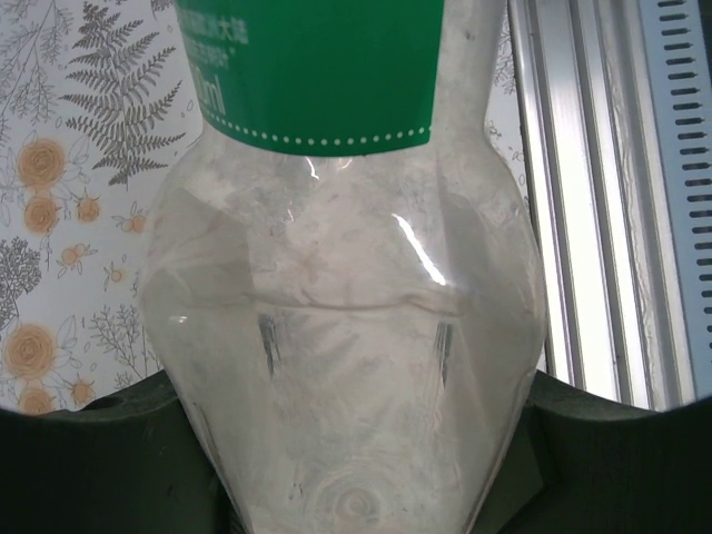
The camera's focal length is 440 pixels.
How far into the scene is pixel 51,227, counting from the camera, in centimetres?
Pixel 51,227 sits about 33.7cm away.

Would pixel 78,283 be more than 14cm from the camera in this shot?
yes

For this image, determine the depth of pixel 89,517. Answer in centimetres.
Looks like 5.2cm.

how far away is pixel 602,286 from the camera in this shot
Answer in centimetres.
The camera is 29.8cm from pixel 602,286.

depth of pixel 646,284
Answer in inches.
Approximately 11.6in.

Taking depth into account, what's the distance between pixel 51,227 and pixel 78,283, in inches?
2.0in or so.

